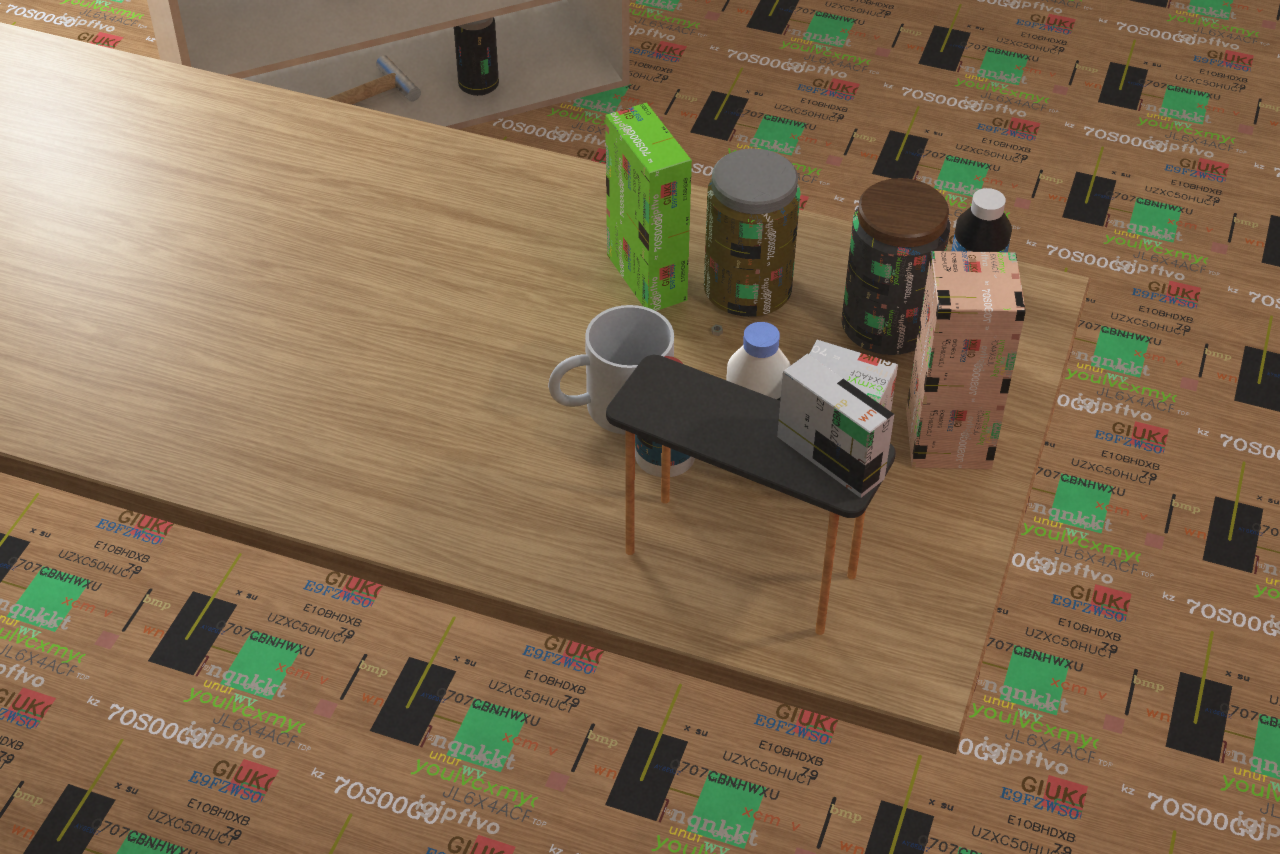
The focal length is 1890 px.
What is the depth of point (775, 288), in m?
1.77
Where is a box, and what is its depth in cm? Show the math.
Pixel: (964, 358)
Endpoints: (915, 352), (1012, 367)
Size in pixels = √((1012 − 915)² + (367 − 352)²) = 98 px
True size ≈ 8.7 cm
Depth = focal length × true size ÷ size in pixels = 1890 × 8.7 ÷ 98 = 167.8 cm
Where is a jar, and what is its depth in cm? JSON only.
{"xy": [892, 263], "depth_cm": 167.2}
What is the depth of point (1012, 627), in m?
2.52
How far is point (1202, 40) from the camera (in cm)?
339.8
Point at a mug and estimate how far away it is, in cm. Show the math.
Pixel: (616, 345)
Endpoints: (587, 405), (648, 308)
Size in pixels = √((648 − 587)² + (405 − 308)²) = 115 px
True size ≈ 10.3 cm
Depth = focal length × true size ÷ size in pixels = 1890 × 10.3 ÷ 115 = 169.3 cm
